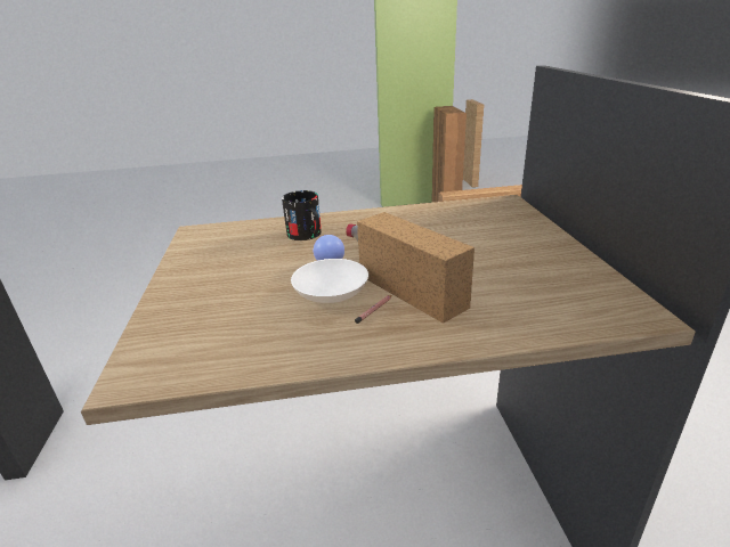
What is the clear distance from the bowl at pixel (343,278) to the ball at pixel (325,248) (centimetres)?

1.3 centimetres

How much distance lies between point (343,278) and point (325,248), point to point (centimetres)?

7.6 centimetres

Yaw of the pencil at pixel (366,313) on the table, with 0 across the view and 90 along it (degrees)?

52 deg

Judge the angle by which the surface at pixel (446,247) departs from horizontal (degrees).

0 deg

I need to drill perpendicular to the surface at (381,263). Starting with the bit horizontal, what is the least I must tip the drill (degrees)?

0 deg

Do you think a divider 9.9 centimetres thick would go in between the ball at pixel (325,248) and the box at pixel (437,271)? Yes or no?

no

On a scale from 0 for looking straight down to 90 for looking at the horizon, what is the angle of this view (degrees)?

61 deg

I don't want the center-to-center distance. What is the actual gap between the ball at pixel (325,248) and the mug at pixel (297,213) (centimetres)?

7.4 centimetres

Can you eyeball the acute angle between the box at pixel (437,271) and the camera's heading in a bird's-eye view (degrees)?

37 deg

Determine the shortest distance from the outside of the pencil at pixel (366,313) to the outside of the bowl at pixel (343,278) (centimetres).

3.9 centimetres

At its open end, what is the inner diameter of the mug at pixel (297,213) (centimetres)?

7.8 centimetres

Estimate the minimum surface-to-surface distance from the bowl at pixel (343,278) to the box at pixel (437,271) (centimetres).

0.8 centimetres

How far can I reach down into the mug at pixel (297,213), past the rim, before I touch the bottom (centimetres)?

9.5 centimetres

